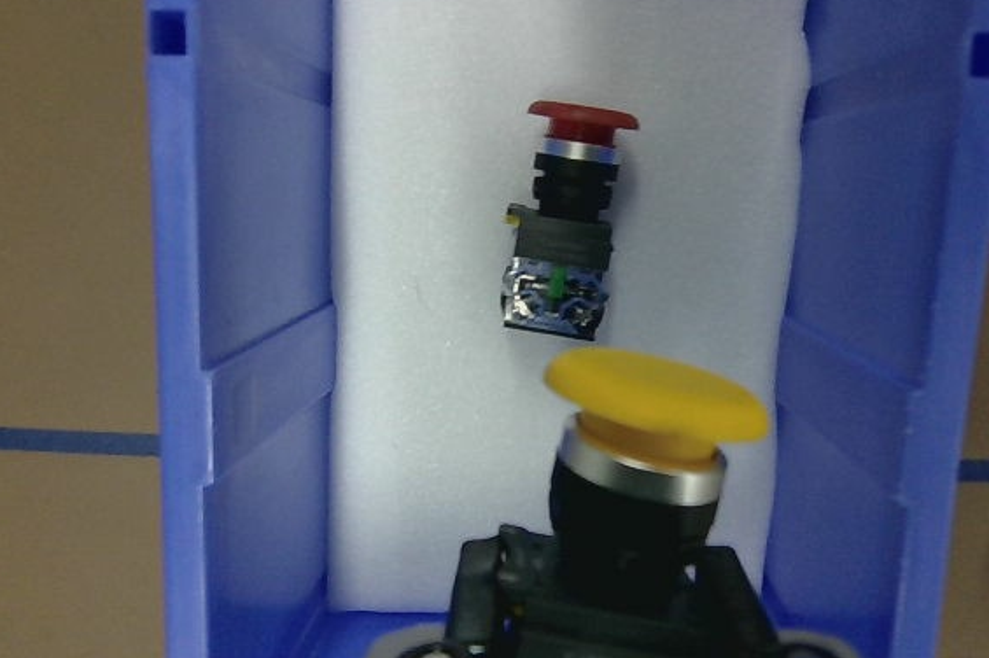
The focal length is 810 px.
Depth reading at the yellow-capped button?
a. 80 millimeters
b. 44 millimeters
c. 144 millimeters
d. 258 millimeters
c.
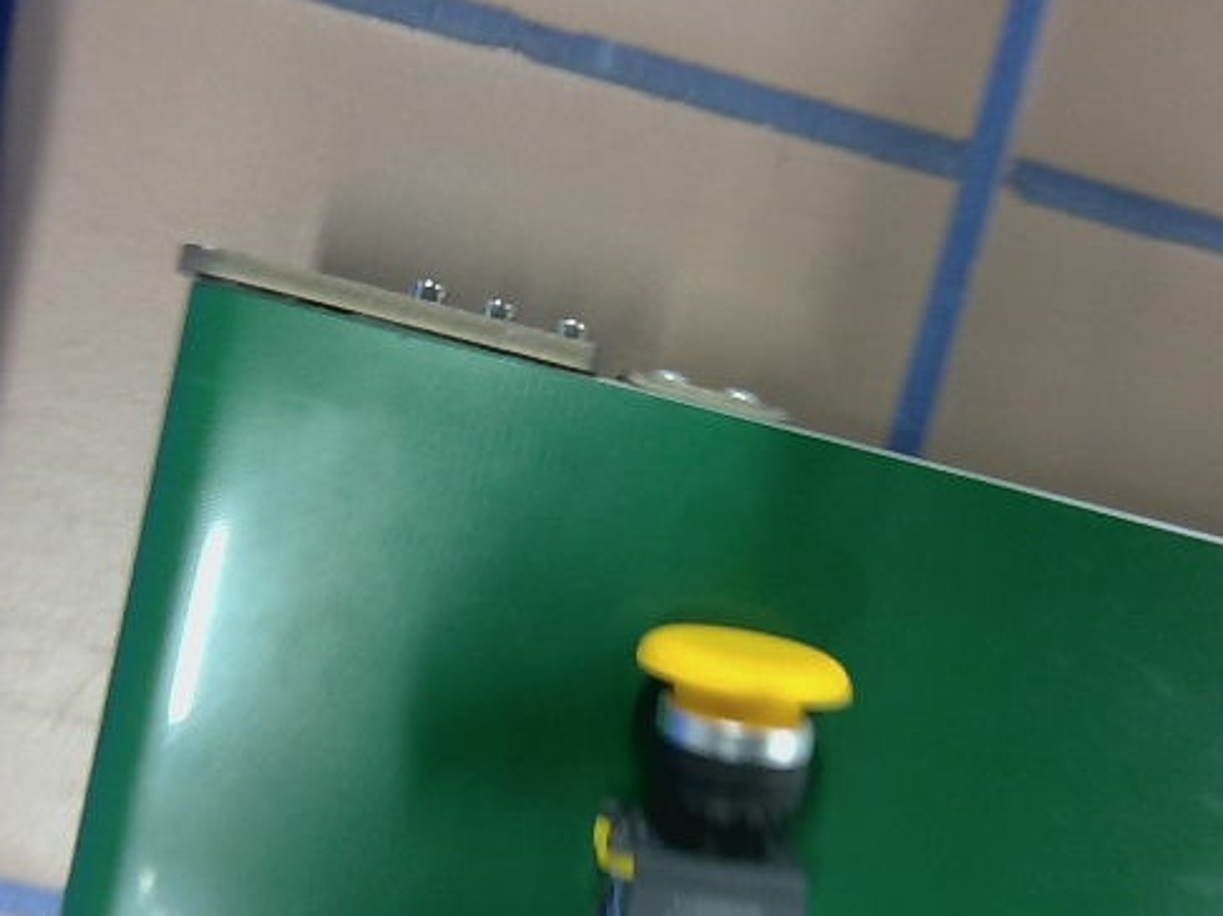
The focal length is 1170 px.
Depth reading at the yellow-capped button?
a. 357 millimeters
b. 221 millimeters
b.
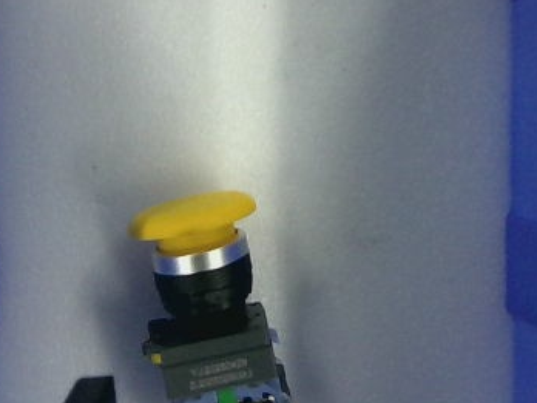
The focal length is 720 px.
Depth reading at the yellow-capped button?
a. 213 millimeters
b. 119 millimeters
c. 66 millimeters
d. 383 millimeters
a.
